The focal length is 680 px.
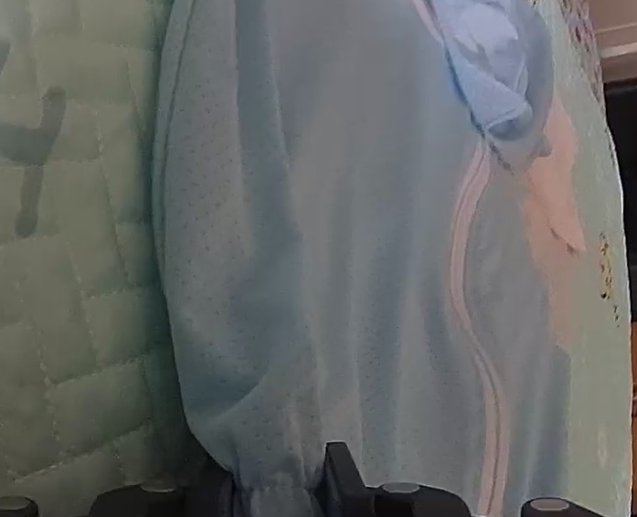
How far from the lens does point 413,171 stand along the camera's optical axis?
0.291 m

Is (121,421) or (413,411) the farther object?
(413,411)

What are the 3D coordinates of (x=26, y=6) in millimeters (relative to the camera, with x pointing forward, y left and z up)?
(138, 65, 58)

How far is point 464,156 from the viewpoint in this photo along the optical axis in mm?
352

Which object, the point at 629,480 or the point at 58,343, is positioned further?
the point at 629,480

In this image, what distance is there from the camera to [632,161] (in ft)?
6.445

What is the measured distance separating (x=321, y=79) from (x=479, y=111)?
165mm

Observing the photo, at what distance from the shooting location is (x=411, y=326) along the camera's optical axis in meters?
0.257

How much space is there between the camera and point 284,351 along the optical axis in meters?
0.163

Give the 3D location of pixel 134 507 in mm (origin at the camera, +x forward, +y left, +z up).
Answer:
(93, 27, -36)

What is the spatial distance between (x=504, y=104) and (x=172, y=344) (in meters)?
0.280

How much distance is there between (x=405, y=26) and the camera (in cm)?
31.4

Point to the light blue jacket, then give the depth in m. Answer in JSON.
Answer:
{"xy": [345, 215], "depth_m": 0.230}

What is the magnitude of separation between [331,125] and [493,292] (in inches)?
6.62

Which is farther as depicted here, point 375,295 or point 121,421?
point 375,295

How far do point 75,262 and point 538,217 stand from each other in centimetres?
41.7

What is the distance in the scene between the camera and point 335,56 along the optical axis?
9.69 inches

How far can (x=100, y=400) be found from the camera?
140mm
